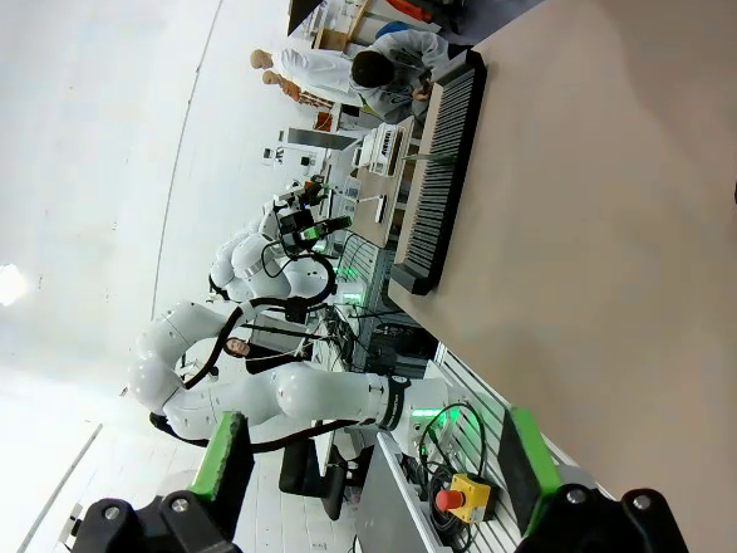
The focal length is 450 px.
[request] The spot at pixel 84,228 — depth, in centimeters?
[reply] 465 cm
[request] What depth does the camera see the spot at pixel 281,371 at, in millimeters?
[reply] 954 mm
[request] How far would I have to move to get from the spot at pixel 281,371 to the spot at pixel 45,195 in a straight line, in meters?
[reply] 5.22 m
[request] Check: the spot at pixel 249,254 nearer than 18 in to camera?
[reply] no
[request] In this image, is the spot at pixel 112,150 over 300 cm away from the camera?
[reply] yes
